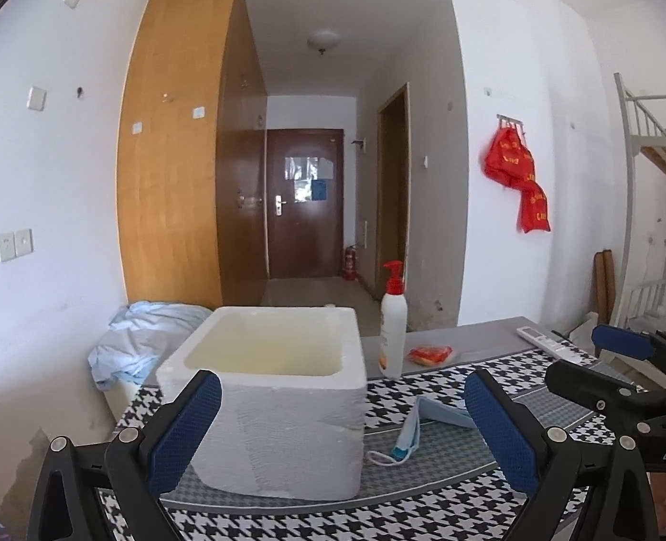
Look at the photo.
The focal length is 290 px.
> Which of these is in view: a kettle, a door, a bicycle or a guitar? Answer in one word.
Door
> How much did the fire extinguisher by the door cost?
Can't tell from the photo.
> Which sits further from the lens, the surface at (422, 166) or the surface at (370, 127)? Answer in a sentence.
The surface at (370, 127) sits farther back.
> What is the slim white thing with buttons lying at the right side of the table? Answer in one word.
Remote
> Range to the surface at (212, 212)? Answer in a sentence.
The camera is 1.34 m from the surface at (212, 212).
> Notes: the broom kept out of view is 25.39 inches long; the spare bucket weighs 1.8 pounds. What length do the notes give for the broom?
25.39 inches
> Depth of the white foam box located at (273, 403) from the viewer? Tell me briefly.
Roughly 0.21 m from the viewpoint.
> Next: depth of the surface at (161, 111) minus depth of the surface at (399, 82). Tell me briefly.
Something like -0.95 m.
